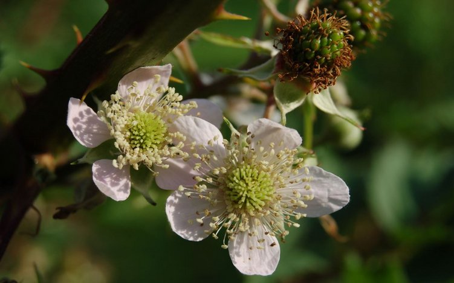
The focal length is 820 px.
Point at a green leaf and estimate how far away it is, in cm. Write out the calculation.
Location: (239, 42)
Edge pixels: (197, 33), (277, 49)
Apparent span = sqrt((277 - 197)**2 + (49 - 33)**2) = 82 px
True span ~ 1.2 cm
Depth = focal length * true span / apparent span = 820 * 1.2 / 82 = 12.0 cm
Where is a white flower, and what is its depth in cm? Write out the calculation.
Location: (248, 190)
Edge pixels: (162, 180), (346, 203)
Apparent span = sqrt((346 - 162)**2 + (203 - 180)**2) = 185 px
True span ~ 2.5 cm
Depth = focal length * true span / apparent span = 820 * 2.5 / 185 = 11.1 cm
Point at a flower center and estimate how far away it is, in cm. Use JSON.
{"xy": [248, 188], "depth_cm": 11.3}
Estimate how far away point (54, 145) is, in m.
0.12
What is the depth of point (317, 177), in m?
0.11
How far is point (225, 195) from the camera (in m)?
0.11
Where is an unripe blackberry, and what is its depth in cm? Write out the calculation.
Location: (315, 49)
Edge pixels: (279, 75), (347, 25)
Apparent span = sqrt((347 - 279)**2 + (75 - 25)**2) = 84 px
True span ~ 1.1 cm
Depth = focal length * true span / apparent span = 820 * 1.1 / 84 = 10.7 cm
